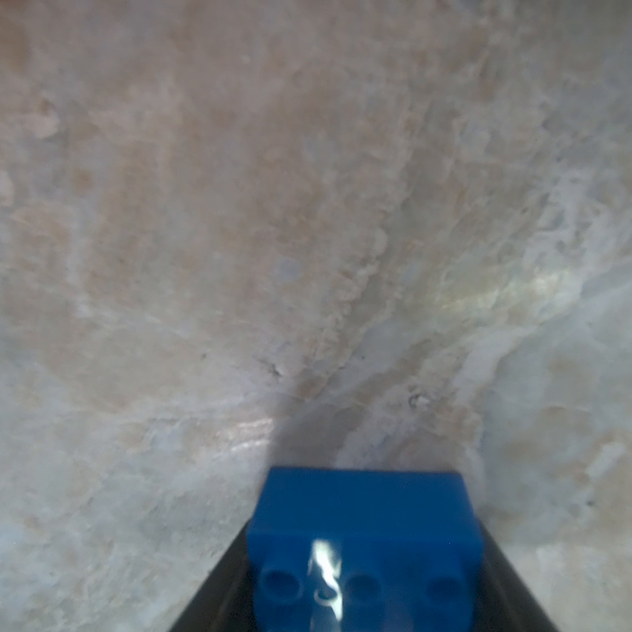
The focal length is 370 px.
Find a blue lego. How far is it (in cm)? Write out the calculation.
Pixel: (366, 545)
Endpoints: (250, 561), (480, 561)
Size in pixels = 480 - 250 = 230 px
Real size ~ 4.7 cm
Distance from the camera = focal length * real size / size in pixels = 370 * 4.7 / 230 = 7.6 cm
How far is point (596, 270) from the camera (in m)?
0.075
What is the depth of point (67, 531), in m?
0.102
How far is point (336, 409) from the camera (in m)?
0.087
